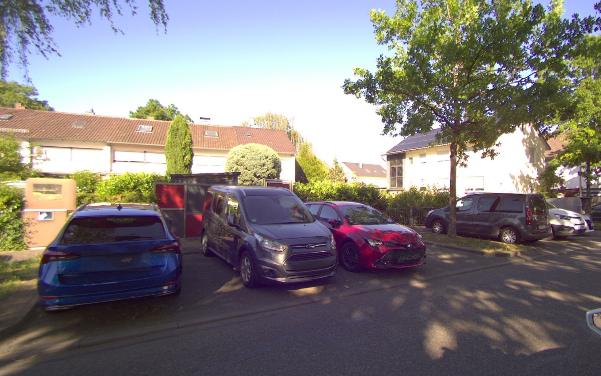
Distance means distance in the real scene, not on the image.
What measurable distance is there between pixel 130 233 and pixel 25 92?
5042cm

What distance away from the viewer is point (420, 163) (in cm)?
3199

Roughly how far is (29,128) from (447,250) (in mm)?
28271

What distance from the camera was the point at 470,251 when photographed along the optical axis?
347 inches

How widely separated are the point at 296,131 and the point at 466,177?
64.4 ft

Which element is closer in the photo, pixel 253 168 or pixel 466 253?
pixel 466 253

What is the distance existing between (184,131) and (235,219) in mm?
14088

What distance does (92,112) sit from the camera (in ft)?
89.1

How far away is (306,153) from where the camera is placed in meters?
34.7

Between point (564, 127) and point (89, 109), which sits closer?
point (564, 127)

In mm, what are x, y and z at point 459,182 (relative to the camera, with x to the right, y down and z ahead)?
(14432, -649, 28408)

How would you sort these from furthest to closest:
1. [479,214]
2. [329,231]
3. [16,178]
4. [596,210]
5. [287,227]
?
[596,210] → [479,214] → [16,178] → [329,231] → [287,227]

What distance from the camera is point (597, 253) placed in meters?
8.67

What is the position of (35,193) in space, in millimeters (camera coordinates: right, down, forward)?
(-7236, 80, 8344)

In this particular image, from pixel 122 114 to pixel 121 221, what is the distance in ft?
85.6

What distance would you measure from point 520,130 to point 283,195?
29.9 metres

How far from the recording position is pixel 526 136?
28686 mm

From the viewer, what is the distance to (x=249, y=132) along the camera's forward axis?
3031 cm

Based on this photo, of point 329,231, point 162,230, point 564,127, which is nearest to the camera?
point 162,230

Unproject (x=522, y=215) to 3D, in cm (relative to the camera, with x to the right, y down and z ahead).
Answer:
(739, 82, 1034)

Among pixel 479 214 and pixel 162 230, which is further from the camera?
pixel 479 214

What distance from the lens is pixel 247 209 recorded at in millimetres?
8167

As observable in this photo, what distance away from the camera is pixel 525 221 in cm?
1049
